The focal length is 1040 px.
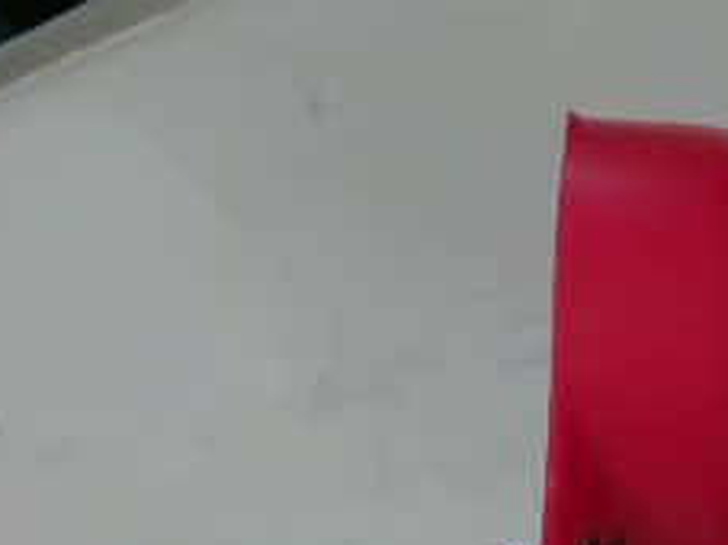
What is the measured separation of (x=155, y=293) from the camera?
23.86 inches

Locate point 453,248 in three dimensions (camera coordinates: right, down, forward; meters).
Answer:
(0.044, -0.011, 0.494)

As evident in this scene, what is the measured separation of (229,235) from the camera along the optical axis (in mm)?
558

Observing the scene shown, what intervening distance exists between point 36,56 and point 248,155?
0.484 ft

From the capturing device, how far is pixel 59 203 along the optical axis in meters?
0.607

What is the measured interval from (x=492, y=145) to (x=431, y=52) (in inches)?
1.89

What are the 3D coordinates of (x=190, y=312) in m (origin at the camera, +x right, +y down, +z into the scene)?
(-0.092, 0.023, 0.599)

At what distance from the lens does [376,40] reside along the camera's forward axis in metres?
0.461

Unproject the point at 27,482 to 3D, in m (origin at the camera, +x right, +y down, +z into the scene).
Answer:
(-0.226, 0.145, 0.759)

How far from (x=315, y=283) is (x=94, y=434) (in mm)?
230

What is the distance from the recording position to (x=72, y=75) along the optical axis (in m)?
0.558

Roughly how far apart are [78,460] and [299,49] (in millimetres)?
360

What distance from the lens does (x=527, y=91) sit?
43.8 centimetres

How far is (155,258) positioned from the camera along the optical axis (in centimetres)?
59.2

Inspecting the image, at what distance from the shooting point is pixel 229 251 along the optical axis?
56.3 centimetres

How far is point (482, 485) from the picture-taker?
1.830 feet
